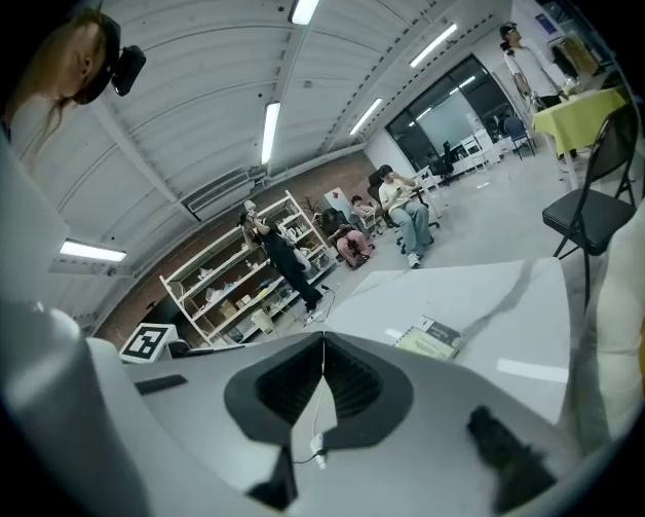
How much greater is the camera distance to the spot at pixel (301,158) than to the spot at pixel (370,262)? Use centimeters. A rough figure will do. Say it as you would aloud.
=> One hundred forty-eight centimetres.
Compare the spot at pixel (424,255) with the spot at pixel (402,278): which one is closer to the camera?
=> The spot at pixel (402,278).
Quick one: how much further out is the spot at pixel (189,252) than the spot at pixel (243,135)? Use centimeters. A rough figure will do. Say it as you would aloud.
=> Ninety centimetres.
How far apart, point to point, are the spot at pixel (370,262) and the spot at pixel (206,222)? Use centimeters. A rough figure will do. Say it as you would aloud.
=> Three hundred fifty-nine centimetres.
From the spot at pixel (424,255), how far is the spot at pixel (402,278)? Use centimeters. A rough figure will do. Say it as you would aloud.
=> One hundred thirteen centimetres.
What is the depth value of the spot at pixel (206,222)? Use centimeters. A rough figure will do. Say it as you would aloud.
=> Three hundred two centimetres.
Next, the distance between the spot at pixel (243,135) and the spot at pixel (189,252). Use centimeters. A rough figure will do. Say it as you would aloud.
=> Two hundred seventy-three centimetres.
